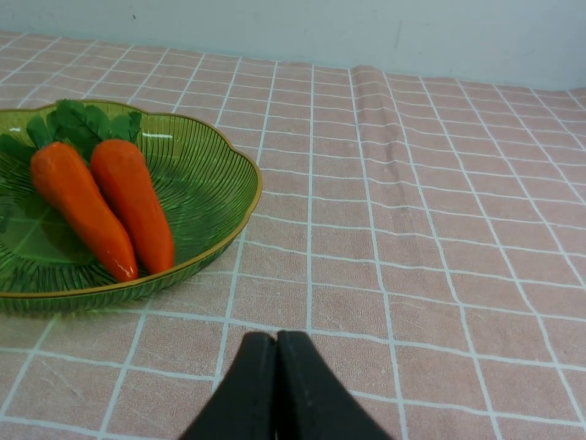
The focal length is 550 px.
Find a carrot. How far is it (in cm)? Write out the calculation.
Pixel: (62, 178)
Opposite edges: (61, 213), (95, 182)
Span in the image = √((95 − 61)² + (213 − 182)²) = 46 px
Actual span ≈ 3.0 cm
Depth = focal length × actual span / span in the image = 550 × 3.0 / 46 = 35.9 cm
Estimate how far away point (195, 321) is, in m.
0.33
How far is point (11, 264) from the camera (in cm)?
35.4
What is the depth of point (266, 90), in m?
0.65
